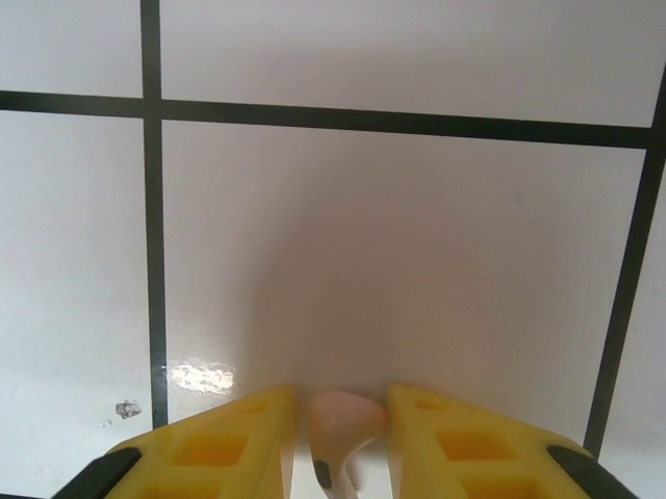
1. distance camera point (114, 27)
~8.1 cm
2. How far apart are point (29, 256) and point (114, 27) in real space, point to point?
~5.4 cm
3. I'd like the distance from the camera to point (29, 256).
~9.3 cm
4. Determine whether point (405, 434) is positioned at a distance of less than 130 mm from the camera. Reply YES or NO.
YES
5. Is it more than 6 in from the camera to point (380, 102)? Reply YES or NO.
NO
